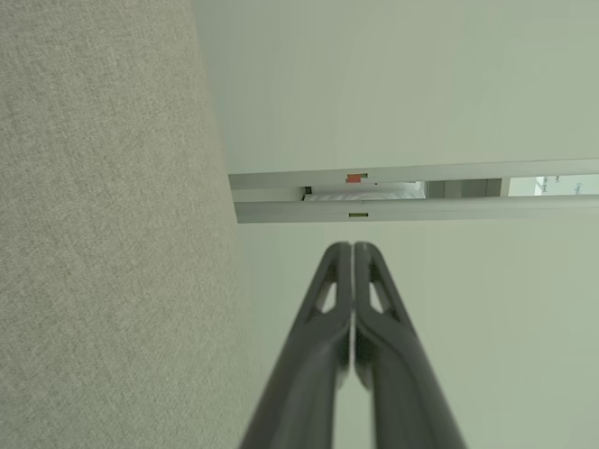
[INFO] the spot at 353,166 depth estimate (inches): 29.4
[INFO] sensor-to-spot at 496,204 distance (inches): 29.4
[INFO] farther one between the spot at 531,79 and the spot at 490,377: spot at 490,377
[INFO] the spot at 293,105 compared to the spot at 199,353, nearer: spot at 199,353
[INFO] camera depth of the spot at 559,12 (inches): 22.9
